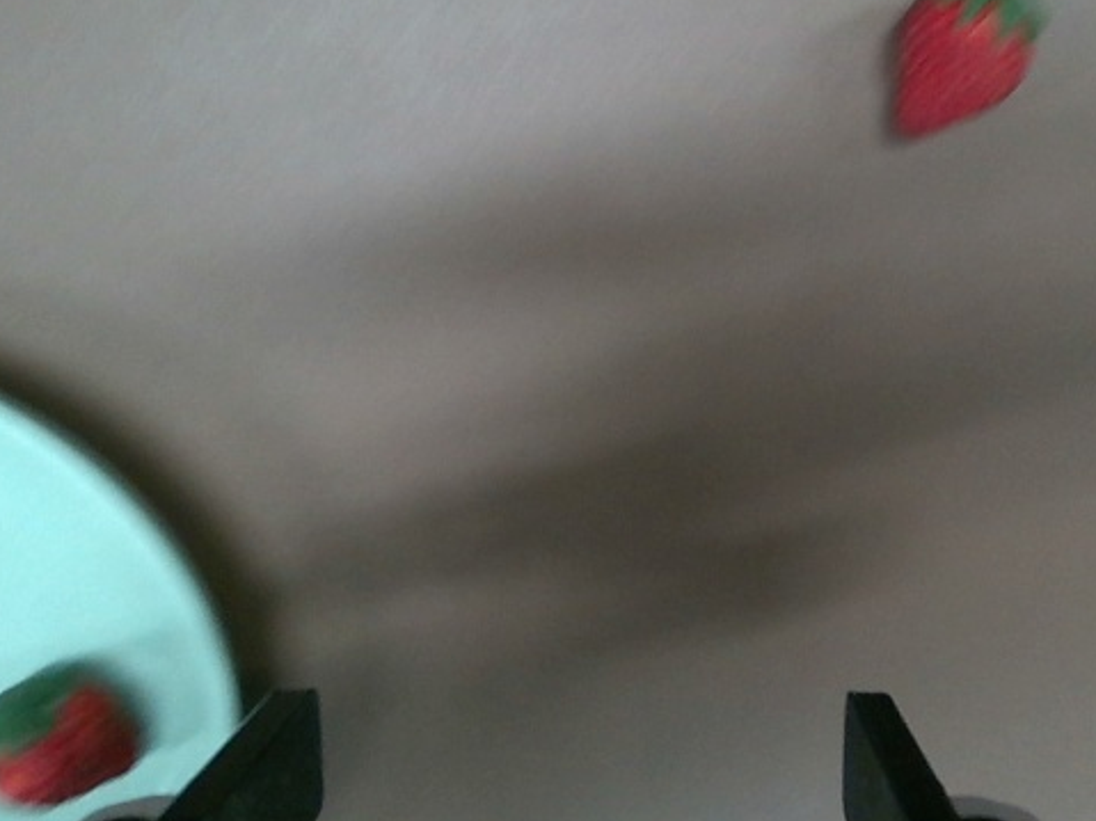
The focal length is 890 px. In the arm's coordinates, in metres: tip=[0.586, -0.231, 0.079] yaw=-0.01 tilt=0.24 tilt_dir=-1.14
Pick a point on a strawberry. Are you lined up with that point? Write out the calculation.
Strawberry: at (966, 35)
Where the gripper would land: (571, 509)
Error right in the picture ≈ 0.097 m
Error up in the picture ≈ 0.121 m
Picture right, in the arm's axes = (cos(yaw), sin(yaw)) = (cos(-0.01), sin(-0.01)) = (1.000, -0.010)
Picture up, in the arm's axes = (-sin(yaw), cos(yaw)) = (0.010, 1.000)
Move = error right * picture right + error up * picture up = 0.097 * (1.000, -0.010) + 0.121 * (0.010, 1.000) = (0.098, 0.120) m
Goal = tip + move = (0.586, -0.231) + (0.098, 0.120) = (0.684, -0.111) m
Distance to move = sqrt(0.098^2 + 0.120^2) = 0.155 m
Lined up (within 0.02 m)? 0.155 >= 0.02, so no
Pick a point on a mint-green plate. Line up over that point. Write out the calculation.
Mint-green plate: at (35, 561)
Where the gripper would land: (571, 509)
Error right in the picture ≈ -0.139 m
Error up in the picture ≈ -0.003 m
Picture right, in the arm's axes = (cos(yaw), sin(yaw)) = (cos(-0.01), sin(-0.01)) = (1.000, -0.010)
Picture up, in the arm's axes = (-sin(yaw), cos(yaw)) = (0.010, 1.000)
Move = error right * picture right + error up * picture up = -0.139 * (1.000, -0.010) + (-0.003) * (0.010, 1.000) = (-0.139, -0.002) m
Goal = tip + move = (0.586, -0.231) + (-0.139, -0.002) = (0.447, -0.233) m
Distance to move = sqrt((-0.139)^2 + (-0.002)^2) = 0.139 m
Lined up to begin with (within 0.02 m)? 0.139 >= 0.02, so no
